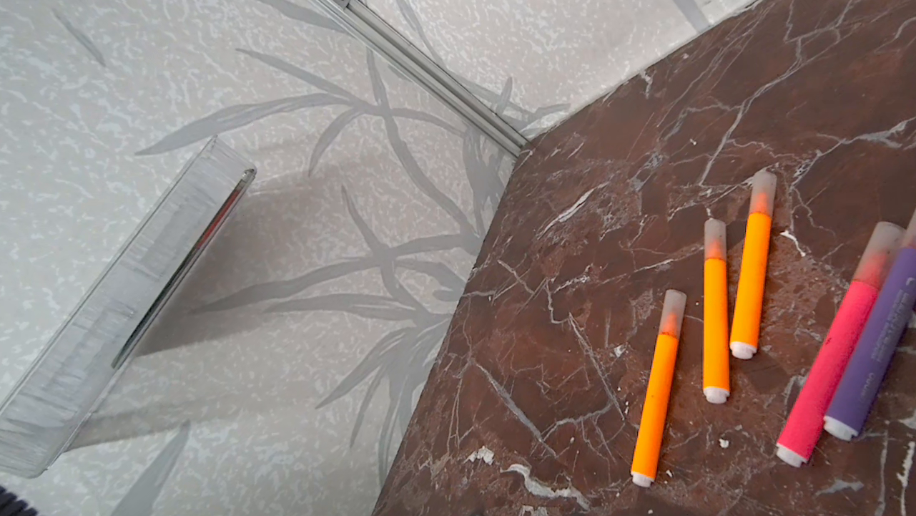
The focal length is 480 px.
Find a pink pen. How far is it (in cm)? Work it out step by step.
Location: (801, 431)
Opposite edges: (788, 462), (893, 224)
Size in the image = sqrt((893 - 788)^2 + (462 - 224)^2) = 260 px
Physical size ≈ 13.4 cm
Distance from the camera = focal length * physical size / size in the image = 480 * 13.4 / 260 = 24.7 cm
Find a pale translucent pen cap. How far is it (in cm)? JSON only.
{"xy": [673, 310], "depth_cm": 36.7}
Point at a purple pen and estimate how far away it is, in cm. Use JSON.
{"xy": [887, 321], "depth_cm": 24.3}
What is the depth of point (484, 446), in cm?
49.9
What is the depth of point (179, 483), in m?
0.586
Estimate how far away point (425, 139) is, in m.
0.815
